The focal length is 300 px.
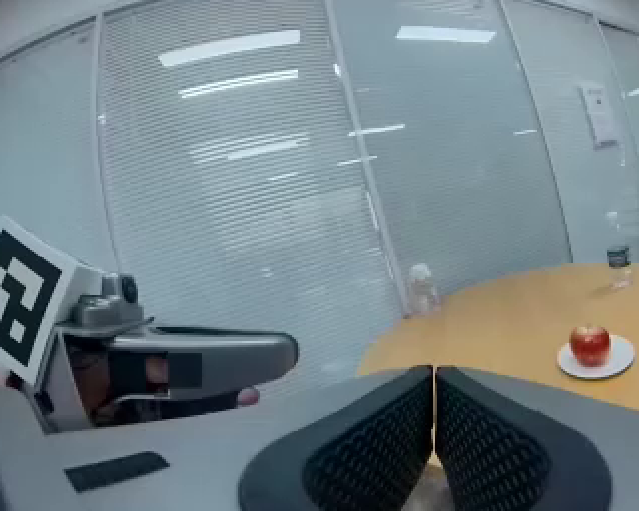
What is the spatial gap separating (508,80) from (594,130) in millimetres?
763

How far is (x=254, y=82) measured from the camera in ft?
3.839

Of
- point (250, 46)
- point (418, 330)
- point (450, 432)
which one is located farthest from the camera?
point (250, 46)

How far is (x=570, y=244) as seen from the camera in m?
1.297

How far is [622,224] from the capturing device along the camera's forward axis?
4.329ft

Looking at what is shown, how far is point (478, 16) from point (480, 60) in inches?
12.23

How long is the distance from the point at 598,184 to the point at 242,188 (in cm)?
200.1

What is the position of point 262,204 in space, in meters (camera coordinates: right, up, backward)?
(-0.221, 0.190, -1.200)

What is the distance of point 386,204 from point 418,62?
715mm

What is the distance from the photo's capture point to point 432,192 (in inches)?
48.73

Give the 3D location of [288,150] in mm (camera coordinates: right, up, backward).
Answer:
(-136, 406, -1194)

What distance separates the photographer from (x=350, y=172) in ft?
3.980

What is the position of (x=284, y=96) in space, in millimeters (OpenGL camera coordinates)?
(-174, 633, -1182)

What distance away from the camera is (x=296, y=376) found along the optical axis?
1230mm

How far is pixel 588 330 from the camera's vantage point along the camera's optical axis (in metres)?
0.395

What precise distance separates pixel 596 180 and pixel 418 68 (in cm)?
133.8

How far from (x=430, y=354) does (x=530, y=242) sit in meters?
0.989

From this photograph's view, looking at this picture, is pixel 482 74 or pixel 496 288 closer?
pixel 496 288

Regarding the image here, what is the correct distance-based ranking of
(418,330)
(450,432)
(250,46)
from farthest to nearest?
(250,46) → (418,330) → (450,432)

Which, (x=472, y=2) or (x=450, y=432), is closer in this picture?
(x=450, y=432)

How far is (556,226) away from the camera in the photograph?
1.283 metres

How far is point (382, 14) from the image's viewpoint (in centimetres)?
117.7
